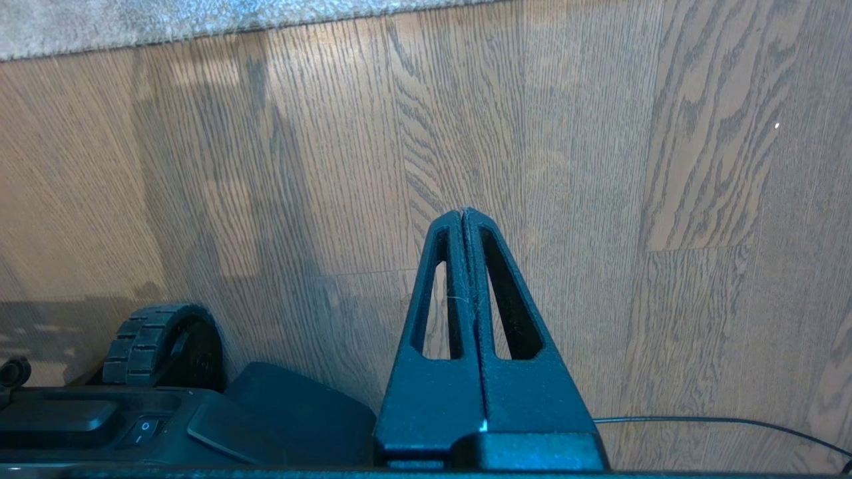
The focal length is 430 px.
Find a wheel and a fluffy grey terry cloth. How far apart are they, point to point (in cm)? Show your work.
Wheel: at (164, 353), depth ≈ 45.2 cm
Fluffy grey terry cloth: at (48, 27), depth ≈ 40.6 cm
Offset in the image plane ≈ 33.2 cm
Depth offset = 45.2 - 40.6 = 4.6 cm
Total distance = √(offset in the image plane² + depth offset²) = √(33.2² + 4.6²) = 33.5 cm
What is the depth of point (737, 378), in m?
0.552
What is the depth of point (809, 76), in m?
0.404
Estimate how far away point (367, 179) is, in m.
0.466
